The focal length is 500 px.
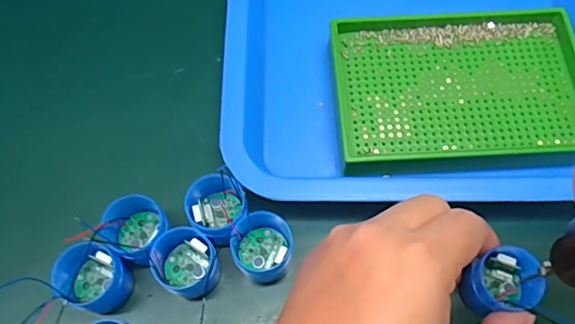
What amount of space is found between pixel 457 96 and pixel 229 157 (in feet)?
0.430

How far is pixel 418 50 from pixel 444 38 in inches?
0.69

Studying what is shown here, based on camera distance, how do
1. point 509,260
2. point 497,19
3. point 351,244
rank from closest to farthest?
point 351,244, point 509,260, point 497,19

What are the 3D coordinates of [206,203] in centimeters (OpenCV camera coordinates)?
(-4.2, 2.2, 26.1)

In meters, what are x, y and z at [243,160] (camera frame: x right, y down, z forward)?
(-0.022, -0.001, 0.250)

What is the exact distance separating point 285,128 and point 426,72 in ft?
0.283

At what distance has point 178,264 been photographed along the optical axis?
0.815 ft

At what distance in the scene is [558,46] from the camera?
0.947 ft

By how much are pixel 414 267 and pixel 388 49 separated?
0.151 m

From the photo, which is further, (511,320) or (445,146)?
(445,146)

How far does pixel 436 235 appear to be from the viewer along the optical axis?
189 millimetres

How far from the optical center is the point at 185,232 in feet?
0.788

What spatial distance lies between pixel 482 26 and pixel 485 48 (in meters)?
0.014

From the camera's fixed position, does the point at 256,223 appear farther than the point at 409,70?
No

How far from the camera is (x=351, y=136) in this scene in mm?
268

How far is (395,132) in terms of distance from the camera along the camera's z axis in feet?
0.878

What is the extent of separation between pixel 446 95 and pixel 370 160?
6.0cm

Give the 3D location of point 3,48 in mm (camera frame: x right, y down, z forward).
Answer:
(-194, -78, 340)

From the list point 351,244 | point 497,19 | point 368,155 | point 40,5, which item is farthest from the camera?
point 40,5

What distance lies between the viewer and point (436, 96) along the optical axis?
277 millimetres

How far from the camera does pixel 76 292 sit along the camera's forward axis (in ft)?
0.795

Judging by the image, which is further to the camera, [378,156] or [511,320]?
[378,156]

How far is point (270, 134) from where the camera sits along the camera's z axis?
0.935 feet
